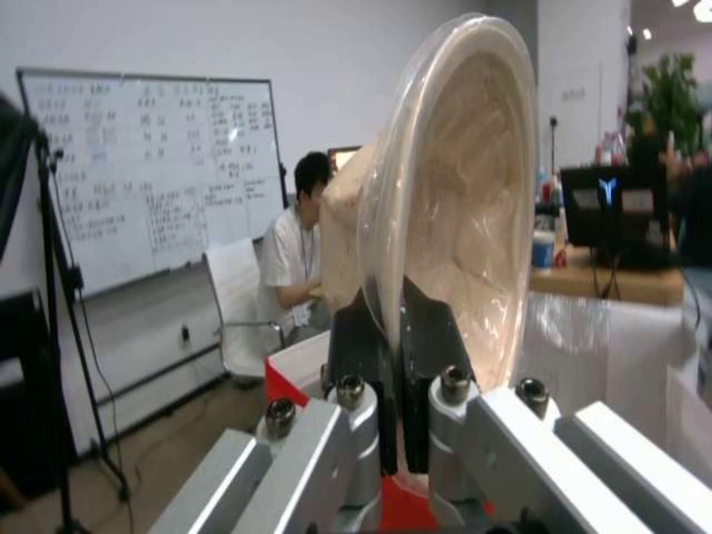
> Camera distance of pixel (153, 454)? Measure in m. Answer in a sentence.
The depth is 2.07 meters.
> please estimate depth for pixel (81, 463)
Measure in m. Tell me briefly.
About 2.06 meters from the camera.
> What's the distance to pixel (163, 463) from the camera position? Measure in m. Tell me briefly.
Looks like 2.00 meters.
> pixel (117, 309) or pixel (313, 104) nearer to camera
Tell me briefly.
pixel (117, 309)
